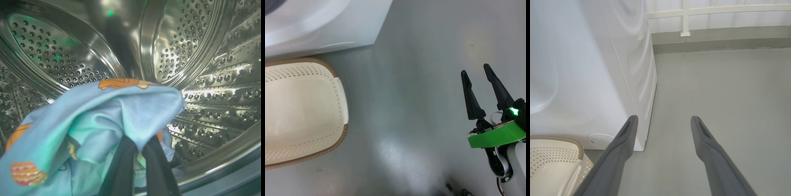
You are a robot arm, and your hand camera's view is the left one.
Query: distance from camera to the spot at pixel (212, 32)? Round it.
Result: 32 centimetres
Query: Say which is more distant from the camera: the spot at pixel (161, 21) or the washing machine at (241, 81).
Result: the spot at pixel (161, 21)
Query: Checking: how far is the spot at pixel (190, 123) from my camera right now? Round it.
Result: 30 centimetres
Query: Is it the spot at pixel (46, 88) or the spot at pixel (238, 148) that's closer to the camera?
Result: the spot at pixel (238, 148)
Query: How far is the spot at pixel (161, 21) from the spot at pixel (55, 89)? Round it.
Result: 32 centimetres
